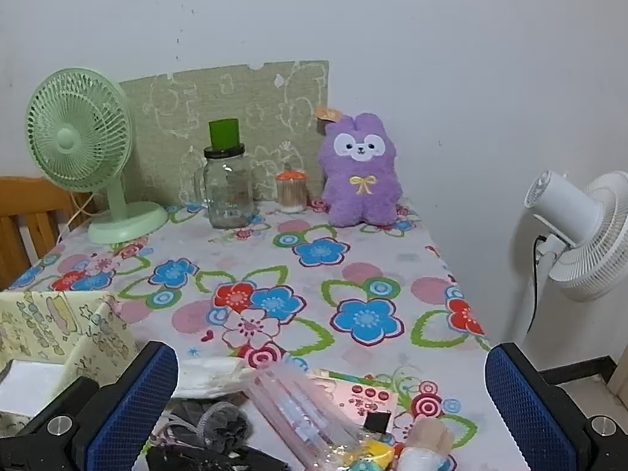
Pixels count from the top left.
- Taking the purple plush bunny as reference, does the white fan lie to the right or left of it in the picture? Answer in JSON.
- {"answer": "right"}
- With fingers that open to 6.3 cm, is the purple plush bunny narrow enough for the gripper to close around it? Answer in JSON.
- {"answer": false}
